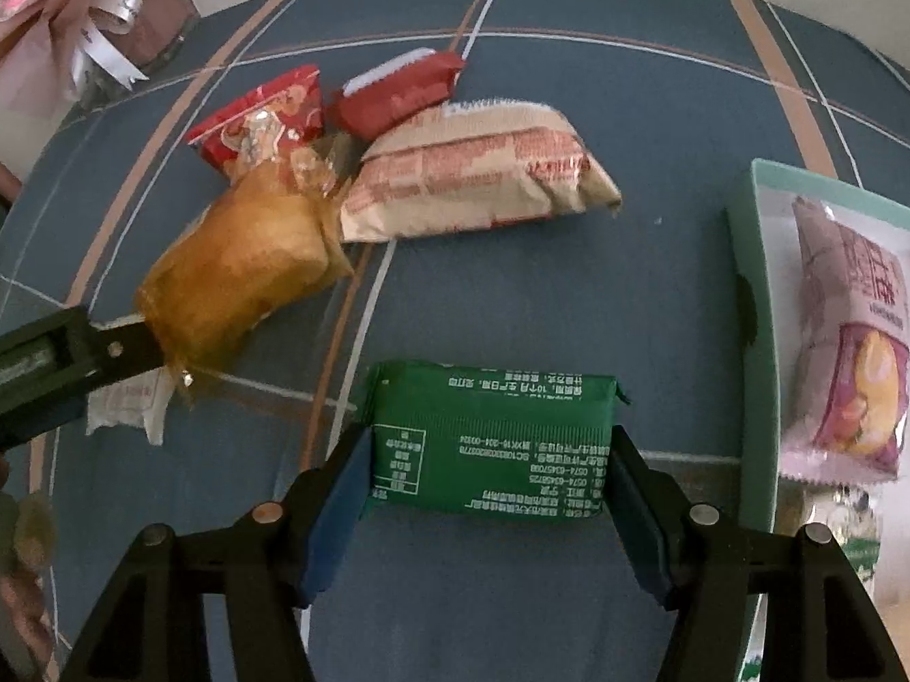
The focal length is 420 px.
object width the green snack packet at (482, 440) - 37 millimetres
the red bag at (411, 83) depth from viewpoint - 139 millimetres
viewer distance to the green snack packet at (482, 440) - 105 millimetres
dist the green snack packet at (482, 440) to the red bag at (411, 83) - 127 millimetres
